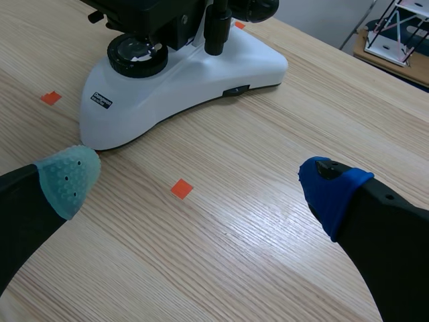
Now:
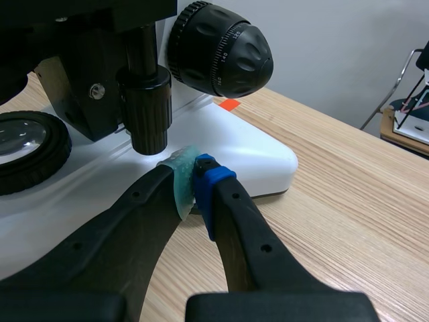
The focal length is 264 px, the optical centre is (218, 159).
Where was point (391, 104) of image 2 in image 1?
[366, 25]
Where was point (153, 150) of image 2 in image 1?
[217, 52]
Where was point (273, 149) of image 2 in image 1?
[273, 56]
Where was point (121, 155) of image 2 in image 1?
[192, 58]
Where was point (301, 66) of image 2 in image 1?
out of view
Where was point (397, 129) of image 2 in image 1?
[367, 48]
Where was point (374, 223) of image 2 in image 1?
[330, 102]
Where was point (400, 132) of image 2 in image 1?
[370, 51]
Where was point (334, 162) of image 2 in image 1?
[310, 67]
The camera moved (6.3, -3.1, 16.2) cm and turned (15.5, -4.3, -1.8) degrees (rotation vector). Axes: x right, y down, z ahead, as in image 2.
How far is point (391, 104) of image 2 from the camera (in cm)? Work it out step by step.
In image 1: (366, 25)
Lens distortion: small
Corrected for the turn = (366, 25) rotated by (-15.5, 4.3, 1.8) degrees = (381, 107)
Parallax in x = 381 - 391 = -10 px
Pixels from centre = 381 - 218 = 163 px
Depth = (focal length × move right - pixels from centre × move ahead) / parallax = (264 × 6.3 - 163 × 16.2) / (-10) = (1663.2 - 2640.6) / (-10) = -977.4 / (-10) = 97.7 cm
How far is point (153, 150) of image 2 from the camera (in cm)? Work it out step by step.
In image 1: (217, 52)
Lens distortion: small
Corrected for the turn = (217, 52) rotated by (-15.5, 4.3, 1.8) degrees = (238, 129)
Parallax in x = 238 - 153 = 85 px
Pixels from centre = 238 - 218 = 20 px
Depth = (focal length × move right - pixels from centre × move ahead) / parallax = (264 × 6.3 - 20 × 16.2) / 85 = (1663.2 - 324) / 85 = 1339.2 / 85 = 15.8 cm
